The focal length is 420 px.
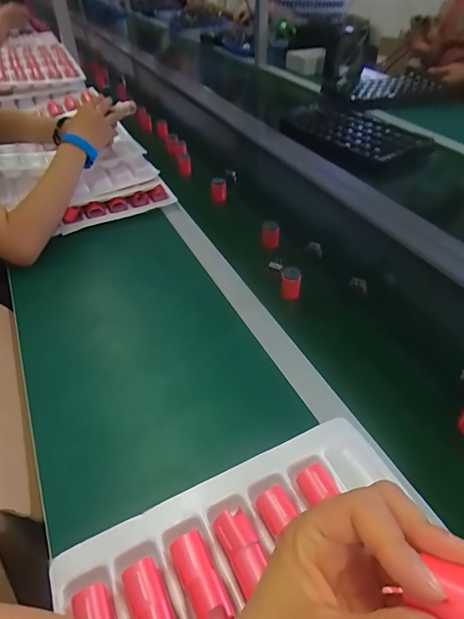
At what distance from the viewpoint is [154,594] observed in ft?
1.103

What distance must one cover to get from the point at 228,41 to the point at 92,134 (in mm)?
1425

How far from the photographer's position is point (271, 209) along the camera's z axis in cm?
96.6

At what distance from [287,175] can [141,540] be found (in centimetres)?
77.5

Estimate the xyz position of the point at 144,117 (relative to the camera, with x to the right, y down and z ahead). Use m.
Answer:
(-0.245, -0.532, 1.157)

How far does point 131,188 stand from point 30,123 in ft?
1.099

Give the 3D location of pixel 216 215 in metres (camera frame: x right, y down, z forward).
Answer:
(-0.037, -0.226, 1.006)

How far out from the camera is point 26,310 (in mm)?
620

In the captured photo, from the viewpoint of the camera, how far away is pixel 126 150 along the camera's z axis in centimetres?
89.1

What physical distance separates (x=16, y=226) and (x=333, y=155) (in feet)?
2.433

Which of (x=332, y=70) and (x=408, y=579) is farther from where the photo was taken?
(x=332, y=70)

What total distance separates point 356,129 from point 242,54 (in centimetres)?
105.5

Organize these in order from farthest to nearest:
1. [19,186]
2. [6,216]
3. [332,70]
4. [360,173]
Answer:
[332,70], [360,173], [19,186], [6,216]

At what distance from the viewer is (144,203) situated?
818mm

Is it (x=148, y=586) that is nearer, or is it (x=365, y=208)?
(x=148, y=586)

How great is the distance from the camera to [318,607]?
187mm

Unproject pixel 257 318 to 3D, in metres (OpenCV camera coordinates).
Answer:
(0.038, 0.013, 0.605)

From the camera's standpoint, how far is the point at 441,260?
30.66 inches

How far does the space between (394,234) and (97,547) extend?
70.1 cm

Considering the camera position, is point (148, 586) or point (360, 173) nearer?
point (148, 586)

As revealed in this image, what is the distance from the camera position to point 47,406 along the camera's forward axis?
1.783 ft

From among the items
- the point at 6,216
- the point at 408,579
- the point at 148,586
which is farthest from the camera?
the point at 6,216

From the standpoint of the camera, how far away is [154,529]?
379mm
